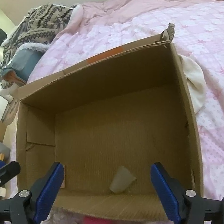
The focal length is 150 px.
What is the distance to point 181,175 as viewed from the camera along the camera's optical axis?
0.600ft

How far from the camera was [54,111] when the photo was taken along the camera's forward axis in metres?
0.315

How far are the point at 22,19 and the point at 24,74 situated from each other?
1344 millimetres

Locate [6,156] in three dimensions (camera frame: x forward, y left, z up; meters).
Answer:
(1.298, 1.237, -0.487)

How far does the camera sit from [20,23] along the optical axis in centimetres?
88.5

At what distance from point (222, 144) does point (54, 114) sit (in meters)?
0.357

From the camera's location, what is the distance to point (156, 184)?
9.1cm

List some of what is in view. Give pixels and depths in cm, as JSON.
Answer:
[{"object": "cardboard box", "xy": [109, 128], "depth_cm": 25.9}]

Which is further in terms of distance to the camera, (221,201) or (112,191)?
(112,191)

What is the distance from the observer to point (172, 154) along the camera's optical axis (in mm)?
200

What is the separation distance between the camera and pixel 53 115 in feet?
1.069

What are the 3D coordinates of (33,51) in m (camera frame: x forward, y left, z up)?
(0.595, 0.378, 0.307)

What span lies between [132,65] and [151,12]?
2.354ft

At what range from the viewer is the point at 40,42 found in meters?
0.623

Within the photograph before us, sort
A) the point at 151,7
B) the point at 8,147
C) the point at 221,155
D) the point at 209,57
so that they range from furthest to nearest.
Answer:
the point at 8,147, the point at 151,7, the point at 209,57, the point at 221,155

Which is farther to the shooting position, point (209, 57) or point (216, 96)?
point (209, 57)

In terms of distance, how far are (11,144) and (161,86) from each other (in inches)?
75.25

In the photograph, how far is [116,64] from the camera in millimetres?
180
